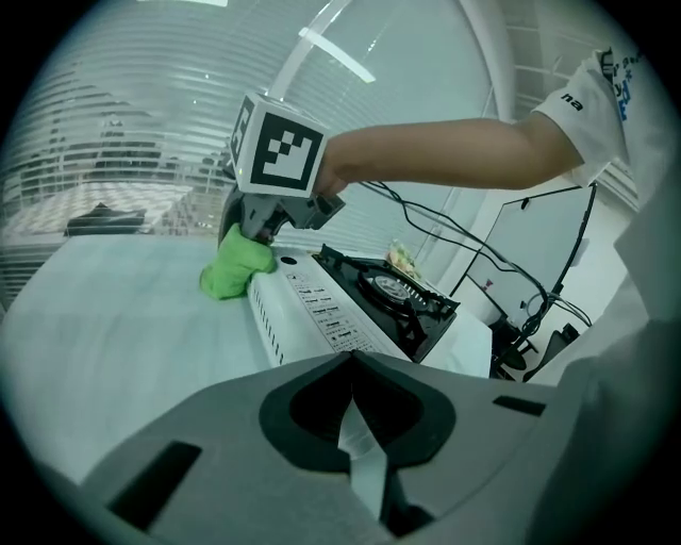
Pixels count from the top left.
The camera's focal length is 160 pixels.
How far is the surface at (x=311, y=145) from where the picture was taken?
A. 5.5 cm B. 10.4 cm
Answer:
B
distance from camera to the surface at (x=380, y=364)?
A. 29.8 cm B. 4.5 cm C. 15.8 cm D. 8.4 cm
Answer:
D
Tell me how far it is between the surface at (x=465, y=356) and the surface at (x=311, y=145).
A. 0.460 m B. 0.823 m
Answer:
A
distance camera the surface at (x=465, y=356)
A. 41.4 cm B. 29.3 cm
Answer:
B
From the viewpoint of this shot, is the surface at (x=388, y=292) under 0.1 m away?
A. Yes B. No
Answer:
B
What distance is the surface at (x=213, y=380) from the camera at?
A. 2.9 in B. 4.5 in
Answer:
B
